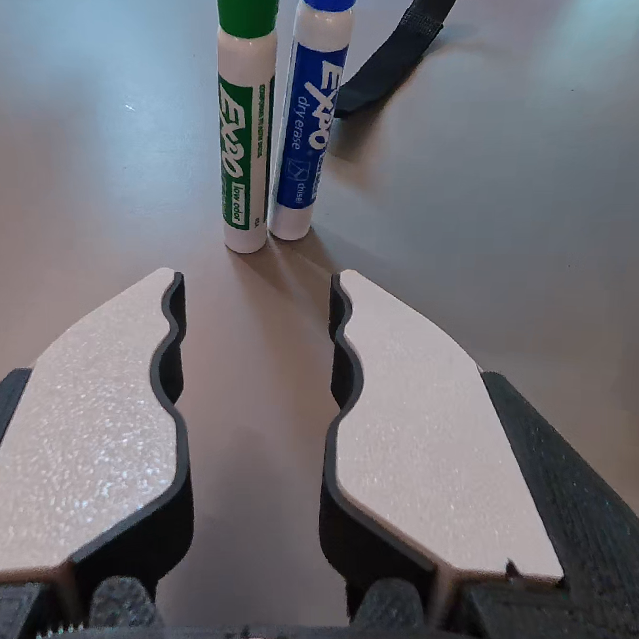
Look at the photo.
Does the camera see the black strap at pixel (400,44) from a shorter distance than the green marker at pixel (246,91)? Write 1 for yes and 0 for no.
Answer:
0
